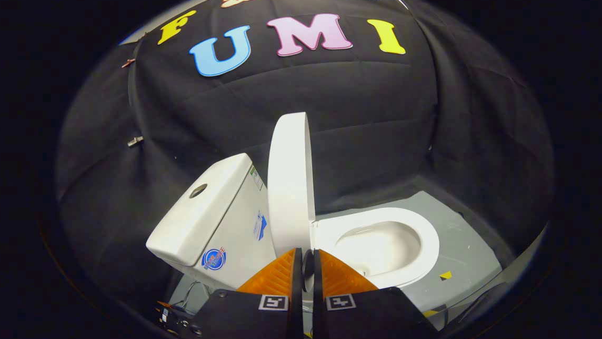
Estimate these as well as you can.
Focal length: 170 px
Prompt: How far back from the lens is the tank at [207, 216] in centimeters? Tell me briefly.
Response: That's 24.2 cm.

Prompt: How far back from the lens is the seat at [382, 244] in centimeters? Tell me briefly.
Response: That's 55.3 cm.

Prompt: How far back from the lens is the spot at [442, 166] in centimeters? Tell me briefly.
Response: That's 82.1 cm.

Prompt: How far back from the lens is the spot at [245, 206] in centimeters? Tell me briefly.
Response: That's 37.7 cm.

